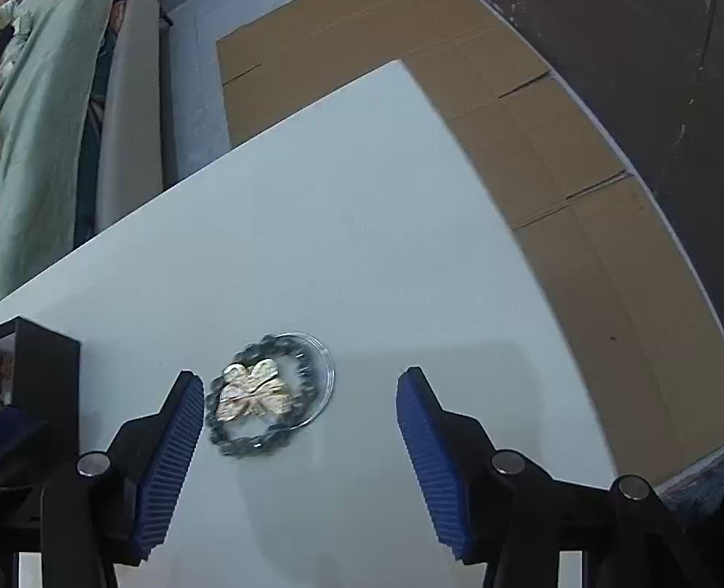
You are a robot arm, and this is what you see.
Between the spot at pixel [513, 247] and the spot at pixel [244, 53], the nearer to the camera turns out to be the spot at pixel [513, 247].
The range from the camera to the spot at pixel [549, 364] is 181 mm.
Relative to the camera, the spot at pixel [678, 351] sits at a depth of 523 mm.
